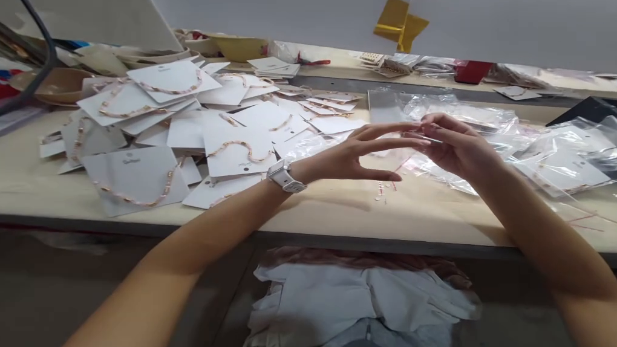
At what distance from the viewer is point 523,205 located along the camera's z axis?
16.4 centimetres

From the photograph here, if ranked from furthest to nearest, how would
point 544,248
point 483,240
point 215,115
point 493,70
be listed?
1. point 493,70
2. point 215,115
3. point 483,240
4. point 544,248

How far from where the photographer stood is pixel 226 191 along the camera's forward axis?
12.00 inches

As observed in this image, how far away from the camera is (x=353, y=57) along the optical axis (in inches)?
28.30

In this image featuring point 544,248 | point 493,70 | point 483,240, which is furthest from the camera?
point 493,70

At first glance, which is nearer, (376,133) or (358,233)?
(376,133)

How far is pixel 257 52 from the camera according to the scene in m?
0.664

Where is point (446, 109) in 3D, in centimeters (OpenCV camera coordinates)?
(30.4, -19.0, 36.7)

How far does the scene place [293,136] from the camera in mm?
353

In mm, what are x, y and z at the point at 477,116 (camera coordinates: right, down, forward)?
(350, -160, 332)

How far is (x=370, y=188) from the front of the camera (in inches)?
11.11

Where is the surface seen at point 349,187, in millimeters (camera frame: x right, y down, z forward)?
(64, 29, 292)

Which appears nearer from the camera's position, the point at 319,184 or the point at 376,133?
the point at 376,133

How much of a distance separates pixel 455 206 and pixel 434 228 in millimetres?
58

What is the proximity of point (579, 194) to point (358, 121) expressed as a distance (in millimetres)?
405

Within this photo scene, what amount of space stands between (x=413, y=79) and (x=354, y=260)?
2.350 feet

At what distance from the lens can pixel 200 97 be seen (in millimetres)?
378

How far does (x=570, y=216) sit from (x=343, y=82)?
65.5 cm

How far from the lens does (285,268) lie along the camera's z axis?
1.247 ft

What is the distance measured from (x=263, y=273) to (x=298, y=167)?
0.316 meters

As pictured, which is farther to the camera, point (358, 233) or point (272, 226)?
point (272, 226)

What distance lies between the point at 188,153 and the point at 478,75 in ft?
2.656

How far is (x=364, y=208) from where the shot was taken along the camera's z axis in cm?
26.1
